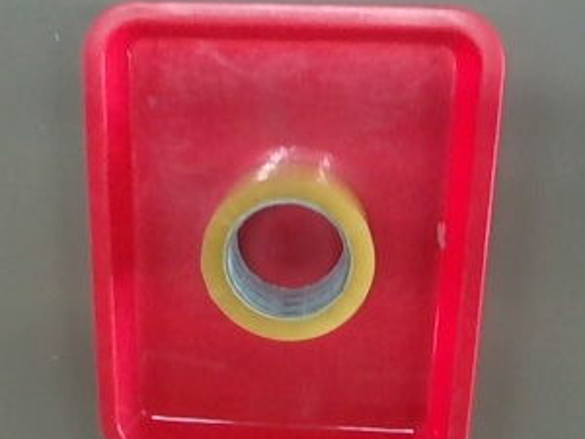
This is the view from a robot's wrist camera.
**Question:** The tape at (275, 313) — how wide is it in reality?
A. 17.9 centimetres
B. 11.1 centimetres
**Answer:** B

